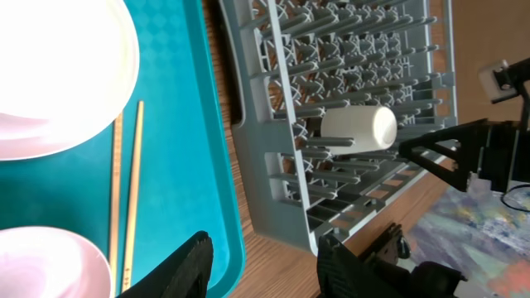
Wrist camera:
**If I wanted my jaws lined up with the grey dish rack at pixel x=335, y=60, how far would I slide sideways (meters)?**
Maybe 0.087 m right.

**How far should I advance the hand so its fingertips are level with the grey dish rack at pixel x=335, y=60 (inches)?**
11.0 in or so.

